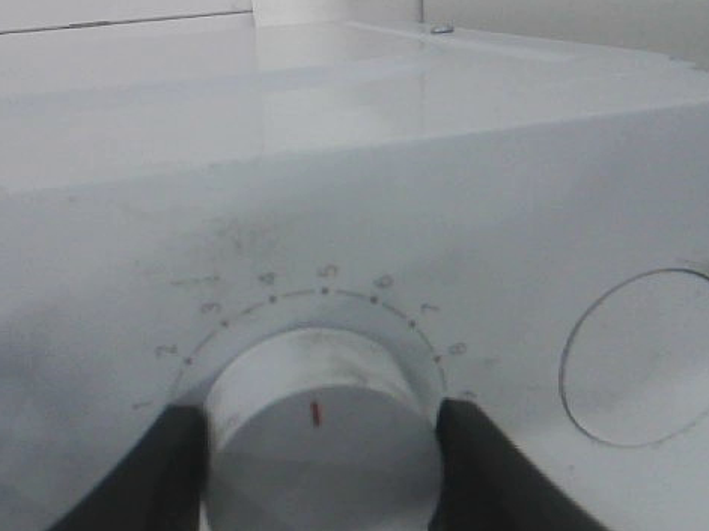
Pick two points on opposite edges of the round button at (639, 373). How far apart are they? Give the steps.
Actual size ≈ 3.6 cm
Opposite edges: (605, 445), (691, 268)
Size in pixels = sqrt((691 - 605)^2 + (445 - 268)^2) = 197 px
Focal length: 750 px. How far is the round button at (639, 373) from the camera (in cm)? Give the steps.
Depth = focal length * actual size / size in pixels = 750 * 3.6 / 197 = 13.7 cm
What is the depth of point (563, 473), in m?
0.142
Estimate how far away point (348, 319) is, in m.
0.122
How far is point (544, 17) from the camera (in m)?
0.247
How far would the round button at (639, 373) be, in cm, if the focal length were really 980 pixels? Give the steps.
Depth = focal length * actual size / size in pixels = 980 * 3.6 / 197 = 17.9 cm
